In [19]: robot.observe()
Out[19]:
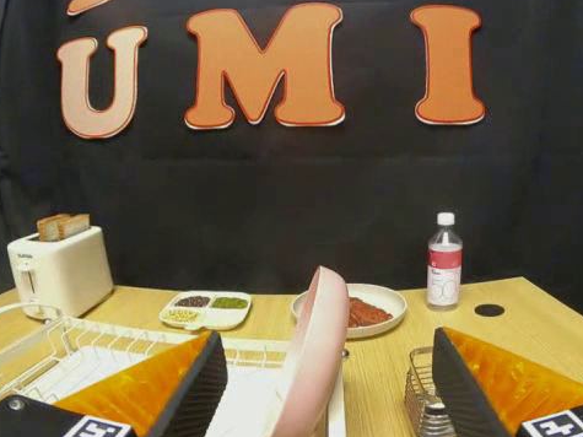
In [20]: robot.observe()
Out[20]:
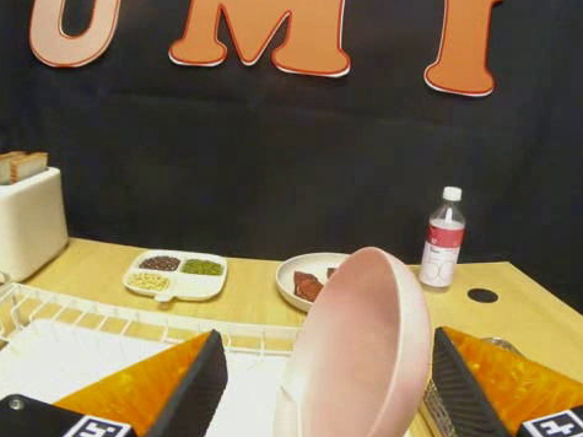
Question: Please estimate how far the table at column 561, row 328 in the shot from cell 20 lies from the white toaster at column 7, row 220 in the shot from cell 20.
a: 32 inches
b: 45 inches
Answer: a

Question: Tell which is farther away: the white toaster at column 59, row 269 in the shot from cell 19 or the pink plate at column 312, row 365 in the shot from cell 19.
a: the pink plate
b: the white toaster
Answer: b

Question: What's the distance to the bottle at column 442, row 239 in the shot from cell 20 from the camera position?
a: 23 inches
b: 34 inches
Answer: a

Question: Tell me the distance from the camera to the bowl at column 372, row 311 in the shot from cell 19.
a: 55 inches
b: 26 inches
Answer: b

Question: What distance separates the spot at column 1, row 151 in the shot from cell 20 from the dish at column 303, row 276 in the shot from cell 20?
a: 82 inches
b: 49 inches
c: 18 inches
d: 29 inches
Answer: d

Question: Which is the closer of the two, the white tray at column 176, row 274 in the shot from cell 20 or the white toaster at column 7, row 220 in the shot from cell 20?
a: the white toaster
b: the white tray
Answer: a

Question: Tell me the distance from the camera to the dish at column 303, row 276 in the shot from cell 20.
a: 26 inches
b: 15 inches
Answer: a

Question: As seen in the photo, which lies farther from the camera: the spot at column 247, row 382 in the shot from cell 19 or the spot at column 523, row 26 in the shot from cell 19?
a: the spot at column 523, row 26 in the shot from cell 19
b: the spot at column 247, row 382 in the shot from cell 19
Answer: a

